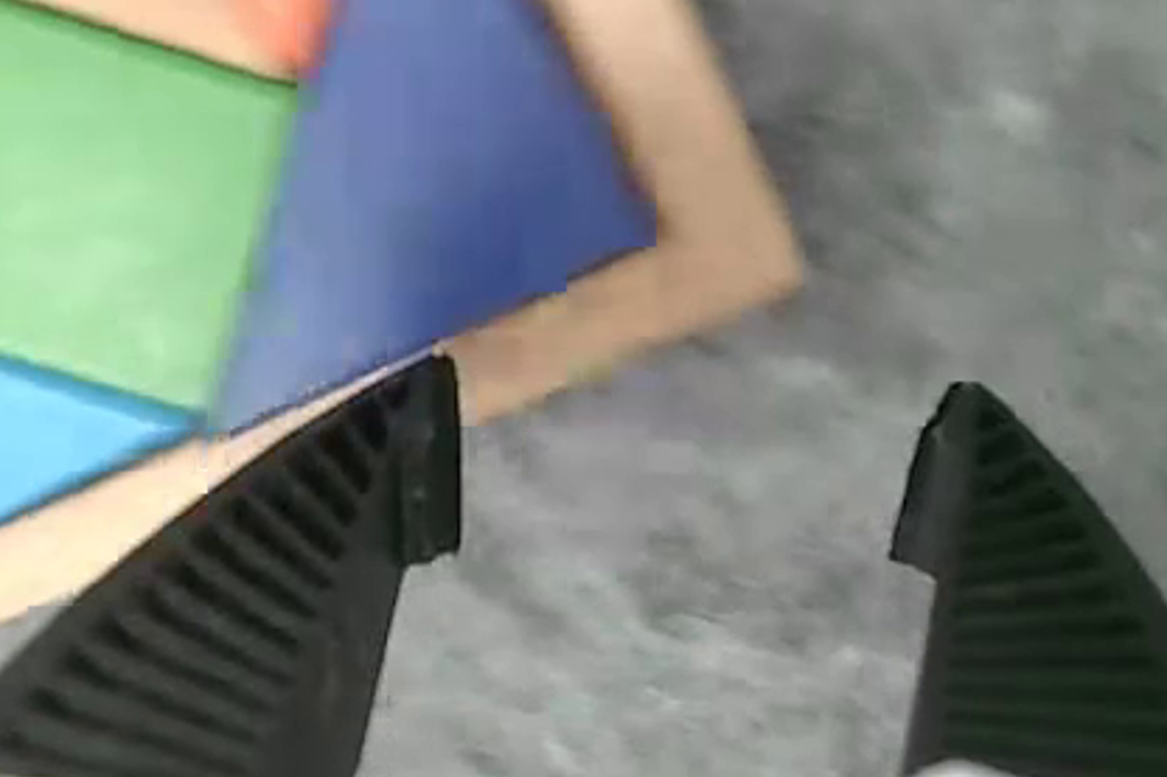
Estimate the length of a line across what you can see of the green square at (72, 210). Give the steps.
Physical size ≈ 3.6 cm
Opposite edges: (29, 359), (125, 34)
Apparent size = √((125 − 29)² + (359 − 34)²) = 339 px
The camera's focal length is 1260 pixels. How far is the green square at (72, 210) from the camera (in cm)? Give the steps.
Depth = focal length × physical size / apparent size = 1260 × 3.6 / 339 = 13.4 cm
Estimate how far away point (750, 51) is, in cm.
12.9
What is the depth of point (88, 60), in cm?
12.2
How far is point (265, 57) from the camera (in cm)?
12.1
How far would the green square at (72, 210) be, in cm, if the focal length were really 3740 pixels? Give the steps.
Depth = focal length × physical size / apparent size = 3740 × 3.6 / 339 = 39.7 cm
